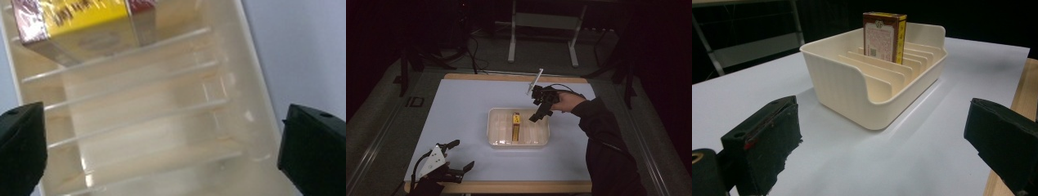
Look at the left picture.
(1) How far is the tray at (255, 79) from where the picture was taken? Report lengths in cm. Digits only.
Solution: 15.7
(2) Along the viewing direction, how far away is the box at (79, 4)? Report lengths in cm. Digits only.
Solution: 11.6
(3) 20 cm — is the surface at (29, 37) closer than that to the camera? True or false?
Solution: true
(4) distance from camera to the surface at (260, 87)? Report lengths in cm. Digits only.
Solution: 15.5
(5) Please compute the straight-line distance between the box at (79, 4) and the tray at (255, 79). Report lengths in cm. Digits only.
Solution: 9.3
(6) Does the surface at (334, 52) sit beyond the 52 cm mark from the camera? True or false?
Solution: false
